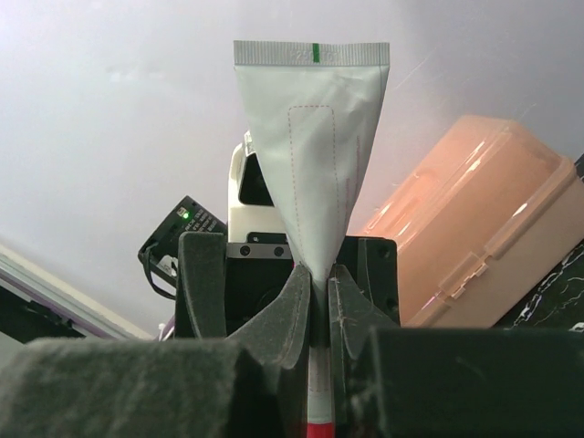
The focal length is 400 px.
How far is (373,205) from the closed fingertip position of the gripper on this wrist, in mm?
604

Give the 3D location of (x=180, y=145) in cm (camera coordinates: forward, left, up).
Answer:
(71.8, 19.5, 12.9)

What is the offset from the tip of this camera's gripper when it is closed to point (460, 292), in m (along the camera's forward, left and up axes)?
(0.391, -0.234, -0.085)

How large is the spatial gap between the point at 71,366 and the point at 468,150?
59.2 centimetres

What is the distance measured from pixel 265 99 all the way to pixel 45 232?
2.544 ft

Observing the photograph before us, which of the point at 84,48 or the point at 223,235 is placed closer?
the point at 223,235

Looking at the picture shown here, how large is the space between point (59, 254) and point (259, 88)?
0.777m

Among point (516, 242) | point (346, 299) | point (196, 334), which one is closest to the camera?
point (346, 299)

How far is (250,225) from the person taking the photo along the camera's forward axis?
243mm

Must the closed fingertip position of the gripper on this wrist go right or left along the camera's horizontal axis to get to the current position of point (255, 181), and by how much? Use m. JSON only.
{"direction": "left", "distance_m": 0.028}

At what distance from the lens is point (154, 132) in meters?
0.715

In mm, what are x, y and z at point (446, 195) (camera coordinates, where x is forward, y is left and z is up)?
(529, -214, 32)

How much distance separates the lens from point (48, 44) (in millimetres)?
689

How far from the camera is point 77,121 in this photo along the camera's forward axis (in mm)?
714

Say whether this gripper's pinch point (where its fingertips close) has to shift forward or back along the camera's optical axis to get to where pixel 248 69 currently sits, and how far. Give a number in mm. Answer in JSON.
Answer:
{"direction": "back", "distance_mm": 29}

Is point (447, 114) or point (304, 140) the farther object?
point (447, 114)

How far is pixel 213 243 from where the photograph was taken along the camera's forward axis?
211mm

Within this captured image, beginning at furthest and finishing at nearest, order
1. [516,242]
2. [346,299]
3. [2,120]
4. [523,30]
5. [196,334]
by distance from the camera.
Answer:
[2,120] > [523,30] > [516,242] > [196,334] > [346,299]

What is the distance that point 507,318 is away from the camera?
1.871 feet

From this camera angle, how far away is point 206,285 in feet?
0.650

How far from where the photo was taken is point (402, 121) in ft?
2.286

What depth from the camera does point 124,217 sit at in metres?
0.750

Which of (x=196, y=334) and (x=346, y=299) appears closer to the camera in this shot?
(x=346, y=299)

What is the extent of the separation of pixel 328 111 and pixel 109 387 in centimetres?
10.5

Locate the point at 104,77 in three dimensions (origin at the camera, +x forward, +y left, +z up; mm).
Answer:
(697, 314, 240)

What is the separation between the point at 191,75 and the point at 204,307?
590 mm

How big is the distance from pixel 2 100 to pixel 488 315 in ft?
2.847
